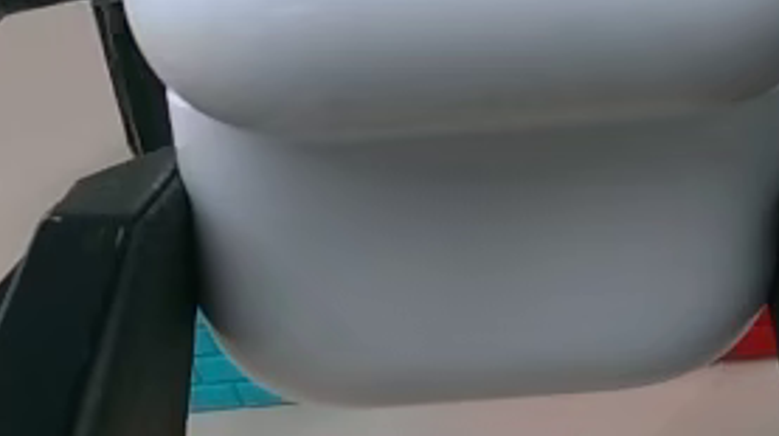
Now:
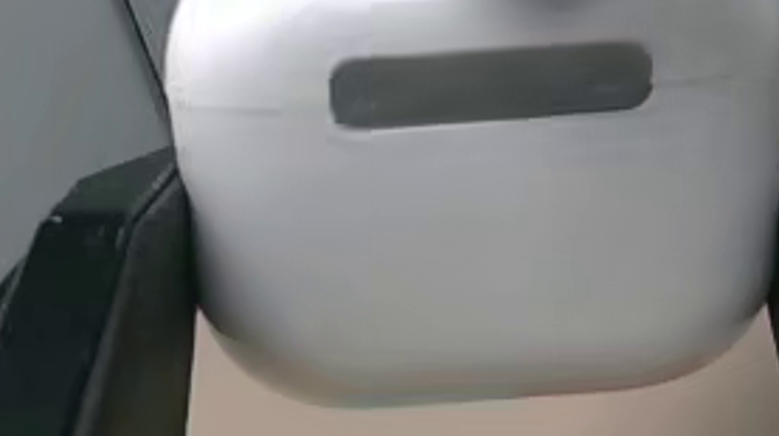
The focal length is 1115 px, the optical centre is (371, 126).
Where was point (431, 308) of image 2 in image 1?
moved
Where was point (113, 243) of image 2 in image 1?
on the gripper
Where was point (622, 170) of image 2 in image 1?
moved
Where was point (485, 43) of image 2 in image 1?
moved
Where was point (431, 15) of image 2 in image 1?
moved
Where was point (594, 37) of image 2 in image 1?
moved
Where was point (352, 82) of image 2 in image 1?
moved
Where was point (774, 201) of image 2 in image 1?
on the gripper
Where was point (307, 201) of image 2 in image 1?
moved
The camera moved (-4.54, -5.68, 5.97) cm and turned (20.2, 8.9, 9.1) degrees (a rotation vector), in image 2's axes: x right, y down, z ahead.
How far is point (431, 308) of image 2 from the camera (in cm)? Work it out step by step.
Match in image 1: it moved, so can't triangulate
Depth by eye ≈ 9.1 cm
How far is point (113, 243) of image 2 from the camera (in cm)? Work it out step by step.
Match in image 1: it moves with the camera, so can't triangulate
Depth by eye ≈ 7.9 cm
